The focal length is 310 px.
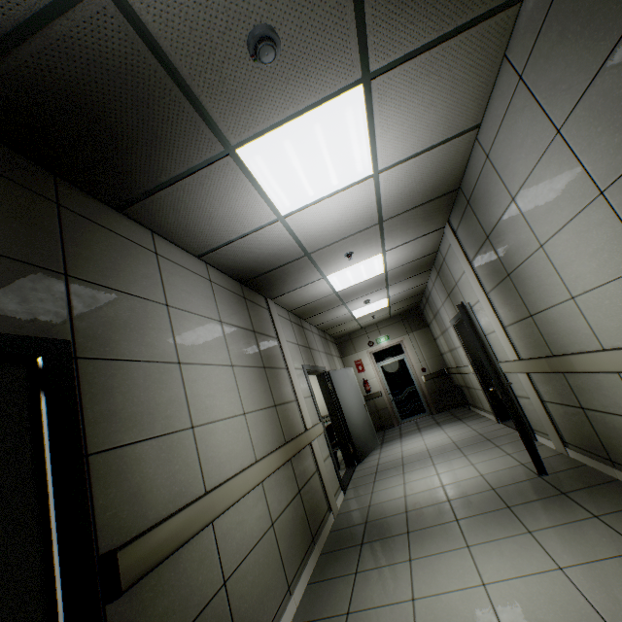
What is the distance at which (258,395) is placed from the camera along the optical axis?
346 cm

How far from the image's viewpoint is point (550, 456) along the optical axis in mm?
3803

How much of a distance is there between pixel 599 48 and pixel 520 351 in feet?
10.4

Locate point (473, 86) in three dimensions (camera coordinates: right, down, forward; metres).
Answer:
(1.22, -1.69, 2.33)

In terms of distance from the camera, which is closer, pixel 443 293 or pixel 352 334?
pixel 443 293

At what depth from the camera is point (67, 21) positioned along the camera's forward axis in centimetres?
131

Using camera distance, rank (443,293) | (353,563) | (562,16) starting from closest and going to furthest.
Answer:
(562,16) → (353,563) → (443,293)

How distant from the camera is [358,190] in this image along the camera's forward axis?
10.1 ft

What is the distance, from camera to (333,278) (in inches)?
205

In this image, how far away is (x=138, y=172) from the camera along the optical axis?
2096mm

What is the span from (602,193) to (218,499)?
3.11 metres

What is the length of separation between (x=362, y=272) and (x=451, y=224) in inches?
61.3

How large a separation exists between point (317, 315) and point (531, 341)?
4.30 m

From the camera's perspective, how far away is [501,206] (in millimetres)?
2982

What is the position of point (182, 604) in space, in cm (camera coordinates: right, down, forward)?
(-68, 156, 165)

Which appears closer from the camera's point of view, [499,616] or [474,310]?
[499,616]

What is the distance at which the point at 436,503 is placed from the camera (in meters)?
3.58

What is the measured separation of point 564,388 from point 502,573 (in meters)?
1.91

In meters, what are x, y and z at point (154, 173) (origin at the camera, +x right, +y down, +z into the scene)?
(-1.08, -0.95, 2.14)

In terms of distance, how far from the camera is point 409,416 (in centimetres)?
993

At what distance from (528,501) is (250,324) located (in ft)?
11.4

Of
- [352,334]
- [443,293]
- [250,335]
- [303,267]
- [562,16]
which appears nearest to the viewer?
[562,16]
